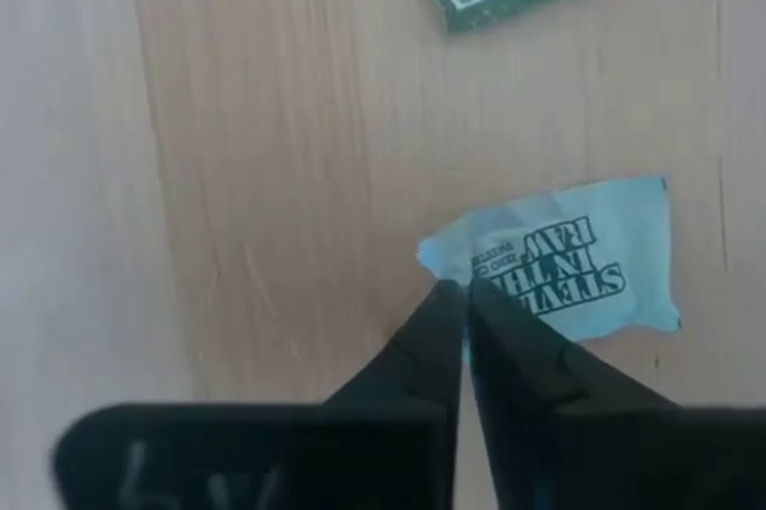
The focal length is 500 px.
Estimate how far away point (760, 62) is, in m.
0.097
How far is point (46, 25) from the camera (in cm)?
9.9
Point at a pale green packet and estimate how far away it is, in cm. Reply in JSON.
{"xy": [569, 247], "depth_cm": 10.2}
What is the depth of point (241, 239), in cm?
10.3
